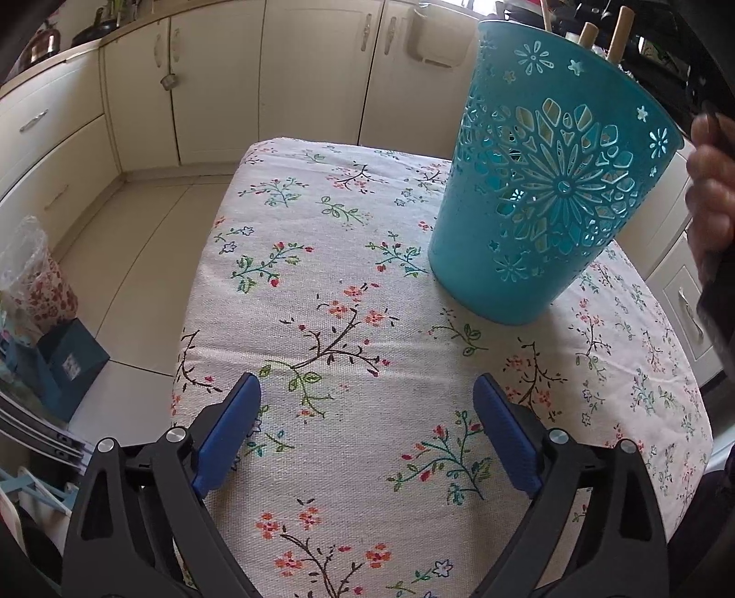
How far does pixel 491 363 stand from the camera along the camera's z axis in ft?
0.481

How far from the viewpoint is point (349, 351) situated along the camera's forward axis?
0.450 ft

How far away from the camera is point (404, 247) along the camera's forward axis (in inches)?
7.66

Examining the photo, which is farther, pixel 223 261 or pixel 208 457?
pixel 223 261

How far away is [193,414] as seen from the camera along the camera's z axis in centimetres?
10.1

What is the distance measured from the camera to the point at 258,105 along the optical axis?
29.78 inches

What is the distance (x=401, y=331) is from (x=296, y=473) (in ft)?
0.292

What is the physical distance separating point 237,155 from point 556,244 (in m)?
1.116

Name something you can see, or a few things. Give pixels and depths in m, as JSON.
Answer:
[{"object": "worktop", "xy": [350, 321], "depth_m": 0.148}]

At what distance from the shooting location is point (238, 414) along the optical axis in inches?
3.52

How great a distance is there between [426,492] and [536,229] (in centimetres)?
12.5

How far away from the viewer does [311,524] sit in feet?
0.272

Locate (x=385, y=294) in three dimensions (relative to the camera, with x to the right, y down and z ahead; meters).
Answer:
(0.012, -0.002, 0.165)

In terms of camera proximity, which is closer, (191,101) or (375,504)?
(375,504)

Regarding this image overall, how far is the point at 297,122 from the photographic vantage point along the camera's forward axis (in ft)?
2.720

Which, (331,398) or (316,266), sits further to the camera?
(316,266)

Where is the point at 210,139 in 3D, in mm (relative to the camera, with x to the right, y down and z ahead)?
(-587, -603, 828)

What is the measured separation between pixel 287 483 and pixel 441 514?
66mm
